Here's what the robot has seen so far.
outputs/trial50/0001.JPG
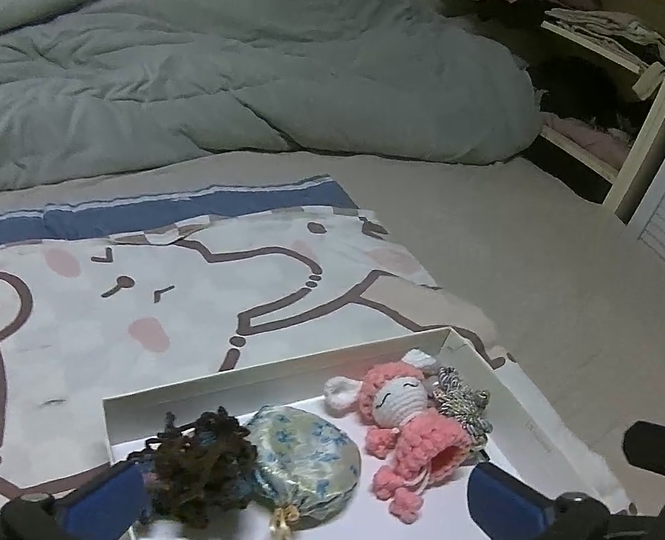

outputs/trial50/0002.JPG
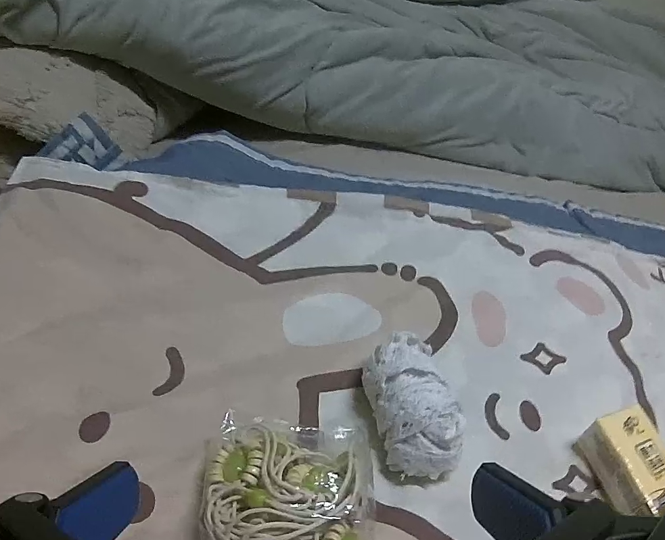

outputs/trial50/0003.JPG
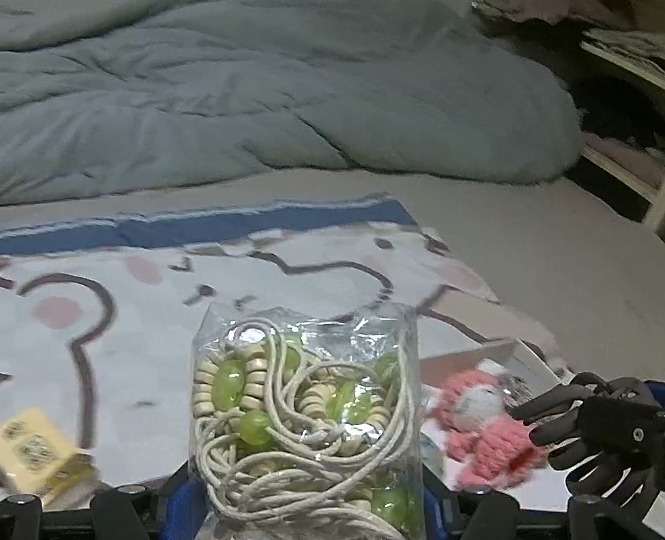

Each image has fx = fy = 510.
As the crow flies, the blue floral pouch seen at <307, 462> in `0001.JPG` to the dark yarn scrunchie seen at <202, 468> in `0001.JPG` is 3 inches.
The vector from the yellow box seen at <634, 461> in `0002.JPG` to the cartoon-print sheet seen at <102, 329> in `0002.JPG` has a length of 13 inches.
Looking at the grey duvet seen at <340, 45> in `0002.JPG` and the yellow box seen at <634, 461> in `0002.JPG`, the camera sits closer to the yellow box.
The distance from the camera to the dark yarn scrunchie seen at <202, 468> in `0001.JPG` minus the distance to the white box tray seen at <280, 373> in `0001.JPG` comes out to -5 inches.
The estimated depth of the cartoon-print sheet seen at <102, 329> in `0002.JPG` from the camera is 11 inches.
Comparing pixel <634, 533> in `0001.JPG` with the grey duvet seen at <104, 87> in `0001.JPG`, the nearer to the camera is pixel <634, 533> in `0001.JPG`.
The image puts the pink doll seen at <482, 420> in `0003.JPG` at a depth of 15 inches.
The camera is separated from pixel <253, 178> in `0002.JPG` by 17 inches.
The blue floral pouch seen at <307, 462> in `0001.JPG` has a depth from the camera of 13 inches.
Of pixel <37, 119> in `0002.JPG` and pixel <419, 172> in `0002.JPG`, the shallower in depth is pixel <37, 119> in `0002.JPG`.
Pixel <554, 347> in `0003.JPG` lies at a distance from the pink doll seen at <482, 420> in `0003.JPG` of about 8 inches.
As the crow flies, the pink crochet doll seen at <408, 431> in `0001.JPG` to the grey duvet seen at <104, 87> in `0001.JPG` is 25 inches.
